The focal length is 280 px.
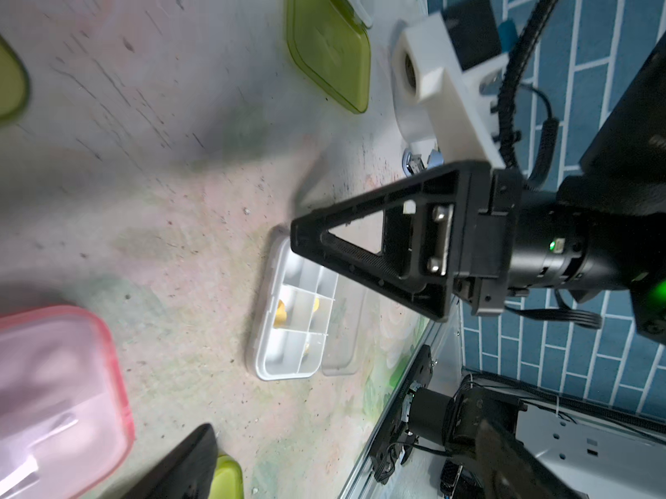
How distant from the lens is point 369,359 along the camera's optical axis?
319 mm

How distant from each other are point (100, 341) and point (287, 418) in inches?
6.02

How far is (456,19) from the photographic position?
135mm

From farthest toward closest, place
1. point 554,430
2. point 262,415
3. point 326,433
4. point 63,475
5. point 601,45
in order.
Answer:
1. point 601,45
2. point 554,430
3. point 326,433
4. point 262,415
5. point 63,475

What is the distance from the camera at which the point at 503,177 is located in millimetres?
119

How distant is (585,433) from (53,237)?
452 mm

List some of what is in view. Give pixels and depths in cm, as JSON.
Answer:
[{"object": "pink box", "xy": [33, 389], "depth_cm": 9.9}]

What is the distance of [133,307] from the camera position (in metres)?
0.138

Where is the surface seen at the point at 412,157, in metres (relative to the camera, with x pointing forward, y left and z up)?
(0.364, -0.103, 0.109)

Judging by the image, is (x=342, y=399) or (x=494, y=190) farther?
(x=342, y=399)

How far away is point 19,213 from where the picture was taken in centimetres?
11.0

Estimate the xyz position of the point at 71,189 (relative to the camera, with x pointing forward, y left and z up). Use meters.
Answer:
(0.121, 0.106, 0.022)

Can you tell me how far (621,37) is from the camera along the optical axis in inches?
13.91

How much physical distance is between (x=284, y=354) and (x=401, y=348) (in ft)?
0.795

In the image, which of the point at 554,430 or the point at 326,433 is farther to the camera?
the point at 554,430

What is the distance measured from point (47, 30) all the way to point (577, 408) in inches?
34.53

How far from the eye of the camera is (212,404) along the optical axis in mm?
171

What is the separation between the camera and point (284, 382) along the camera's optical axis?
217 millimetres
